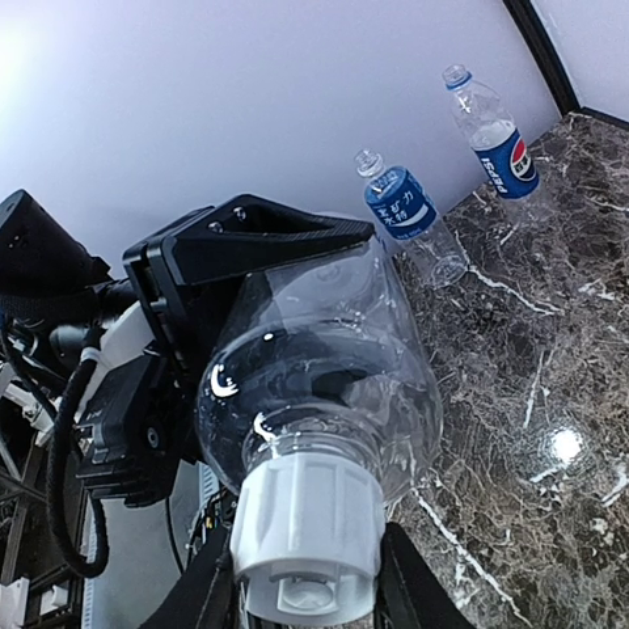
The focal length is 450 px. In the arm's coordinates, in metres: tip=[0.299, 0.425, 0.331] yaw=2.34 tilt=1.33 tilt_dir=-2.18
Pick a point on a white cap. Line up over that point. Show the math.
White cap: at (309, 520)
Spot straight below the gripper: (556, 614)
Offset right in the picture ≈ 0.013 m, after correcting for the viewing angle (in raw pixels, the point is left of the landing spot)
Offset up in the picture ≈ -0.003 m
Picture right, in the arm's axes = (cos(yaw), sin(yaw)) = (cos(2.34), sin(2.34)) = (-0.696, 0.718)
Picture up, in the arm's axes = (-sin(yaw), cos(yaw)) = (-0.718, -0.696)
Move = offset right × picture right + offset up × picture up = 0.013 × (-0.696, 0.718) + (-0.003) × (-0.718, -0.696) = (-0.007, 0.011) m
Goal = tip + move = (0.299, 0.425) + (-0.007, 0.011) = (0.292, 0.436) m
Length of the move = √((-0.007)² + 0.011²) = 0.013 m
Lined up before the move (within 0.02 m)? 0.013 < 0.02, so yes
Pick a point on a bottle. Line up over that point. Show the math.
Bottle: at (400, 203)
Spot straight below the gripper: (556, 614)
Offset right in the picture ≈ -0.005 m
Offset up in the picture ≈ 0.412 m
Picture right, in the arm's axes = (cos(yaw), sin(yaw)) = (cos(2.34), sin(2.34)) = (-0.696, 0.718)
Picture up, in the arm's axes = (-sin(yaw), cos(yaw)) = (-0.718, -0.696)
Move = offset right × picture right + offset up × picture up = -0.005 × (-0.696, 0.718) + 0.412 × (-0.718, -0.696) = (-0.292, -0.290) m
Goal = tip + move = (0.299, 0.425) + (-0.292, -0.290) = (0.007, 0.135) m
Length of the move = √((-0.292)² + (-0.290)²) = 0.412 m
Lined up before the move (within 0.02 m)? 0.412 ≥ 0.02, so no
